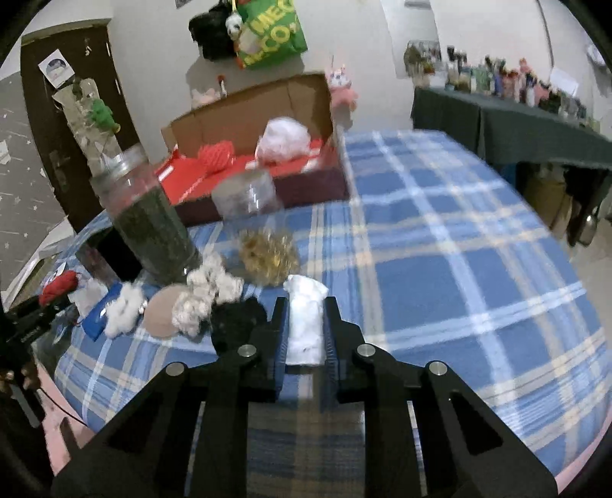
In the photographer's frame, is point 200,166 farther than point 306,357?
Yes

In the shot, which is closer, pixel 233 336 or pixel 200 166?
pixel 233 336

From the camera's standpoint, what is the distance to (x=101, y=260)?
186 mm

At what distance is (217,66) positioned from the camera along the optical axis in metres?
1.004

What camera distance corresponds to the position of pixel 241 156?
46.8cm

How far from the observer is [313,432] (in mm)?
88

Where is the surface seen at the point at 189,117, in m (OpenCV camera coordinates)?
(-0.249, -0.276, 0.417)

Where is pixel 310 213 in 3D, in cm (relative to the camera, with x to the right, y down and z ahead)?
(0.6, -3.1, 23.4)

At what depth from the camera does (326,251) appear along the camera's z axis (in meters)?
0.187

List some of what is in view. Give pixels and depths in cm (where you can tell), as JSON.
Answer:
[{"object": "open cardboard box", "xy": [268, 111], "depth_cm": 40.9}, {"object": "tall clear jar", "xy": [149, 218]}, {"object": "gold tinsel-like puff", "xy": [268, 255], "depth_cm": 15.8}, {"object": "shorter clear jar", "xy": [249, 195]}, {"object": "cream curly scrunchie", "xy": [207, 295], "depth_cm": 15.6}]

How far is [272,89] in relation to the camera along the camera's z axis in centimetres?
37.8

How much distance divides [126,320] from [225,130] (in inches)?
16.40

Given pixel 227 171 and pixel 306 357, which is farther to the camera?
pixel 227 171

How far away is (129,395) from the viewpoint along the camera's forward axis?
0.367 feet

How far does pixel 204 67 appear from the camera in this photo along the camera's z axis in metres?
1.008

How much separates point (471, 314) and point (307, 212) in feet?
0.577

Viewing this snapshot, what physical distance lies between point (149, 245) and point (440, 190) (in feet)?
0.924

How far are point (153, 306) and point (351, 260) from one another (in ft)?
0.562
